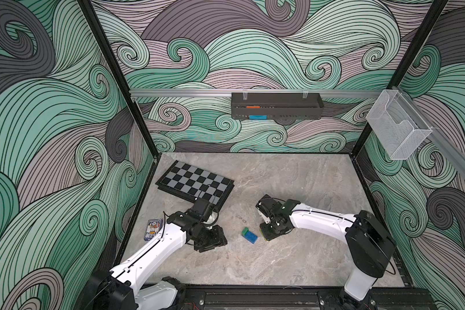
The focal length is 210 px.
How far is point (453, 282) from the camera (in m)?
0.687
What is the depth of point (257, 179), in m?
1.117
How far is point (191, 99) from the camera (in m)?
1.020
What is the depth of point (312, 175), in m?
1.135
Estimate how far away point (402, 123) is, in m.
0.778
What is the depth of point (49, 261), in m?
0.596
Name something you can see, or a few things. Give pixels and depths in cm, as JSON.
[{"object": "black grey chessboard", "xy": [200, 187], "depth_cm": 103.3}, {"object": "black base rail", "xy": [205, 301], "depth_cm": 75.2}]
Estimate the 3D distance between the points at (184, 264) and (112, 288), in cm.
42.0
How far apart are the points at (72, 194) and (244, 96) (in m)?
0.750
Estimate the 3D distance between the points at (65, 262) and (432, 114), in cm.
133.9
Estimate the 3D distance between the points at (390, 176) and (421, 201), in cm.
19.4
